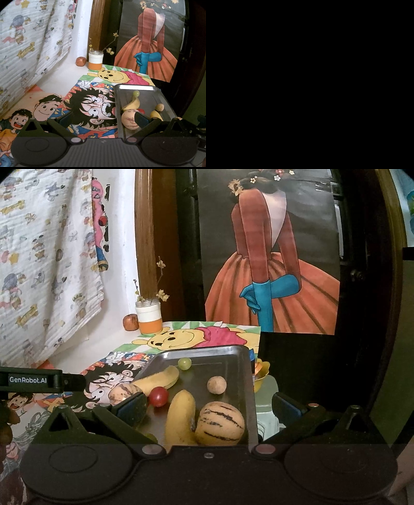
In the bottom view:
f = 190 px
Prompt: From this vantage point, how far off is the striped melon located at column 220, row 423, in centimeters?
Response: 16.8 cm

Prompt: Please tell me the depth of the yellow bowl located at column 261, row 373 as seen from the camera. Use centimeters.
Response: 68.1 cm

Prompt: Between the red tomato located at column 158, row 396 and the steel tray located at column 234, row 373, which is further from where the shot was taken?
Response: the steel tray

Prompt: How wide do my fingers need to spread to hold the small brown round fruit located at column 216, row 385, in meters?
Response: 0.029 m

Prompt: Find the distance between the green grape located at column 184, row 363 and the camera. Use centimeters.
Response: 36.1 cm

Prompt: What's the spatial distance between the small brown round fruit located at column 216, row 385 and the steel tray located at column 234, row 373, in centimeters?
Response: 6.9 cm

